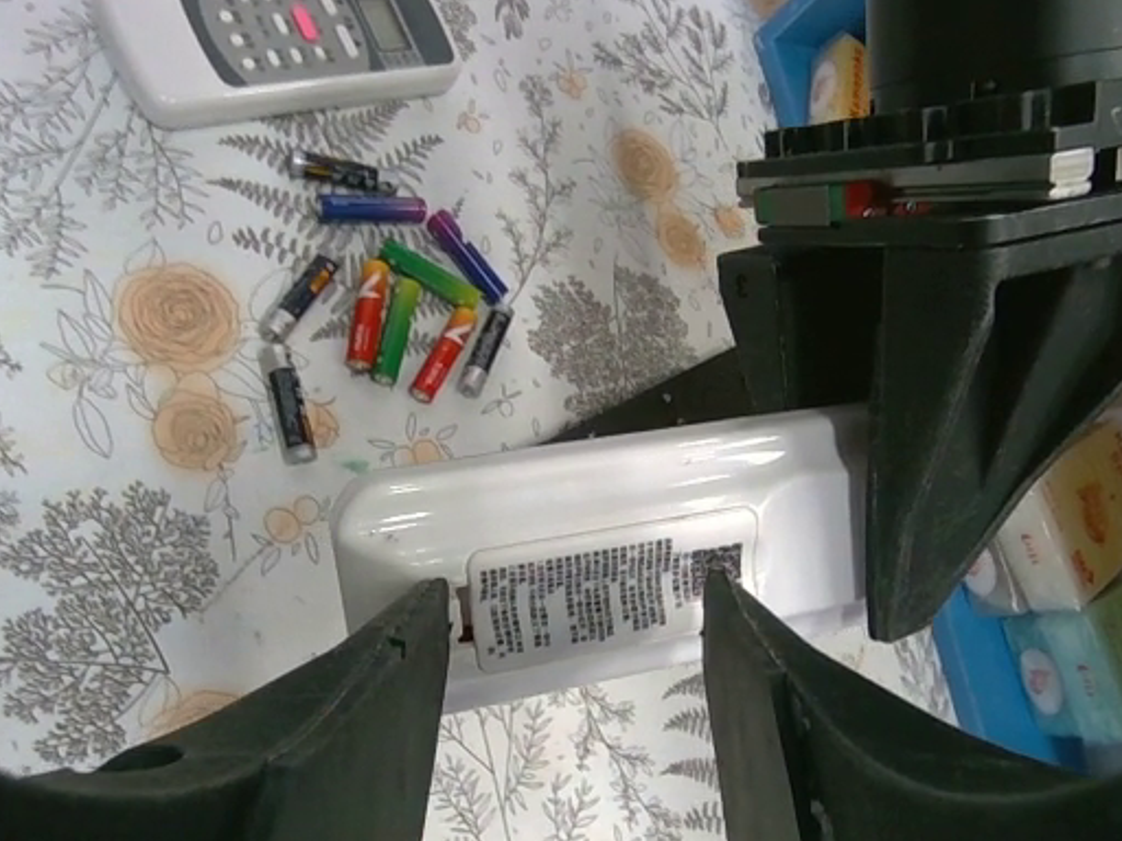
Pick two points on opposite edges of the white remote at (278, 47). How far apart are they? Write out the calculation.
Real span: about 13.3 cm
Opposite edges: (109, 52), (453, 43)
Apparent span = sqrt((453 - 109)^2 + (52 - 43)^2) = 344 px
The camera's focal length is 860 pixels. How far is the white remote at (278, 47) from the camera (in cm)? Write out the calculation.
Depth = focal length * real span / apparent span = 860 * 13.3 / 344 = 33.2 cm
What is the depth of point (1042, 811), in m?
0.044
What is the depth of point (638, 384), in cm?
39.2
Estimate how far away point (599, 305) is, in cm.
39.2
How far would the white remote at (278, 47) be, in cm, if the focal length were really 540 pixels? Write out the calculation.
Depth = focal length * real span / apparent span = 540 * 13.3 / 344 = 20.9 cm
